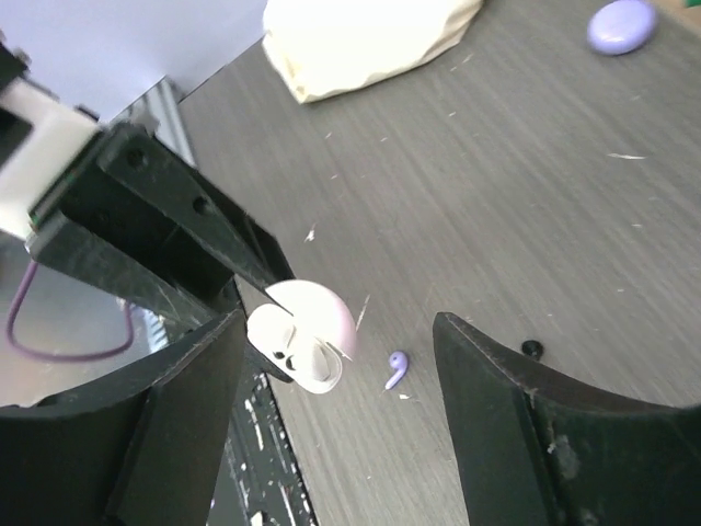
depth diff the spot at (377, 139) - the spot at (565, 489): 393 millimeters
depth to the spot at (239, 54): 658 millimeters
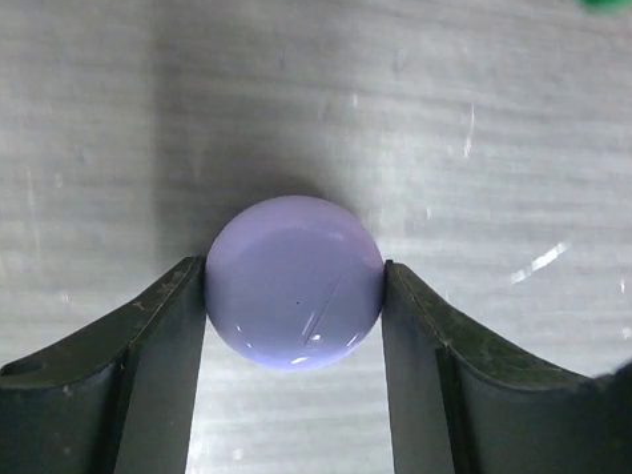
depth diff the spot at (587, 286) - the spot at (33, 65): 78 millimeters
depth to the spot at (228, 386): 175 millimeters
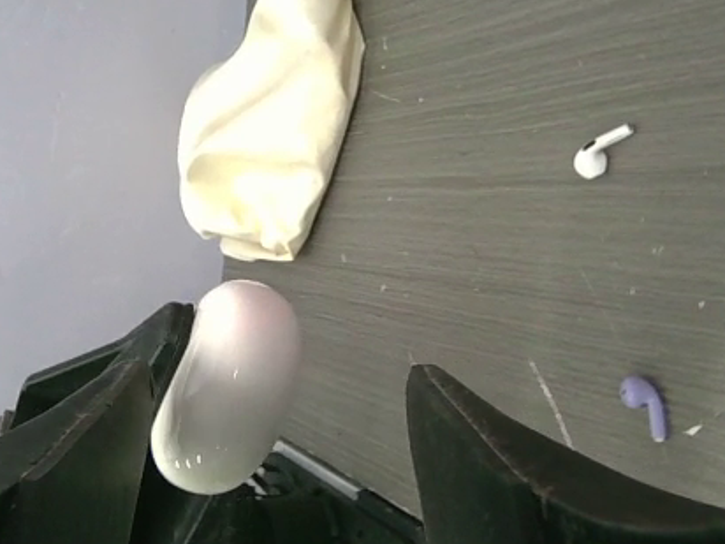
depth to the spot at (36, 400): 197 millimeters
